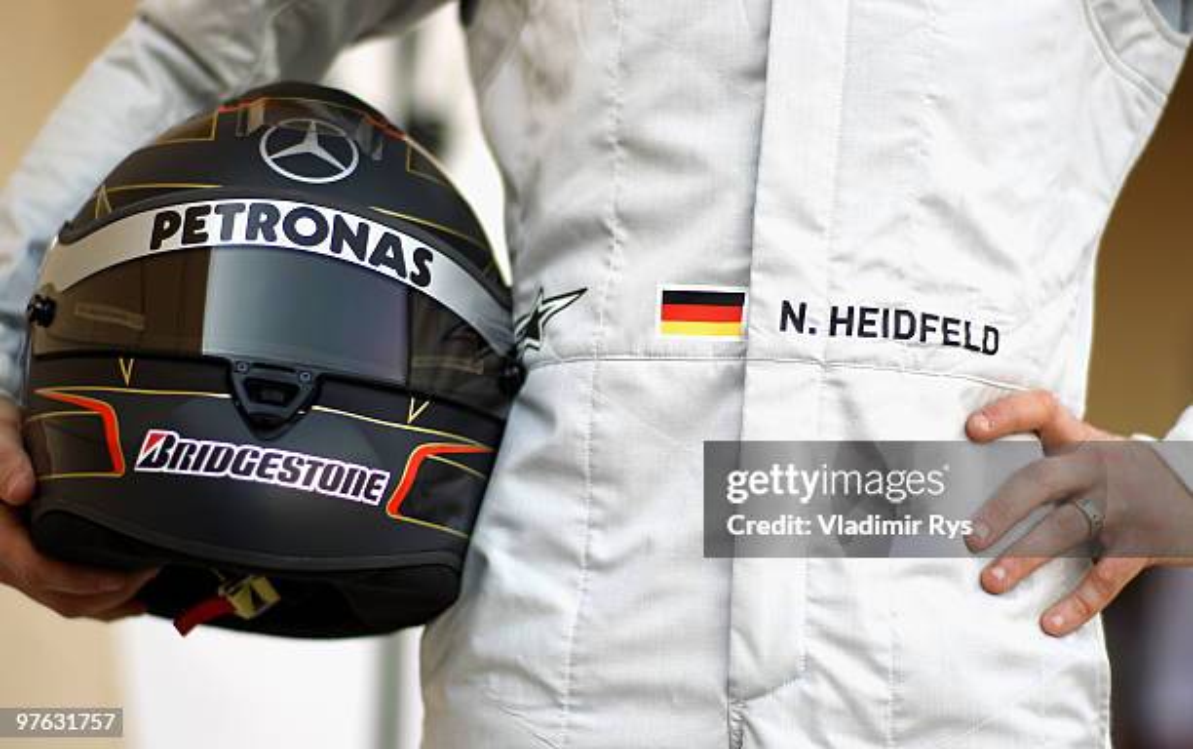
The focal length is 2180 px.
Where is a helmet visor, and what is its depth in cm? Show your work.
Location: (279, 315)
Endpoints: (45, 283), (505, 350)
Size in pixels = sqrt((505 - 45)**2 + (350 - 283)**2) = 465 px
Physical size ~ 23.8 cm
Distance = focal length * physical size / size in pixels = 2180 * 23.8 / 465 = 111.6 cm
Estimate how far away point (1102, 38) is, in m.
1.121
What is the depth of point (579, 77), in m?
1.118
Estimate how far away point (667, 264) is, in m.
1.078
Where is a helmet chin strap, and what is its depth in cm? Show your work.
Location: (230, 601)
Endpoints: (174, 623), (273, 588)
Size in pixels = sqrt((273 - 174)**2 + (623 - 588)**2) = 105 px
Physical size ~ 5.6 cm
Distance = focal length * physical size / size in pixels = 2180 * 5.6 / 105 = 116.3 cm
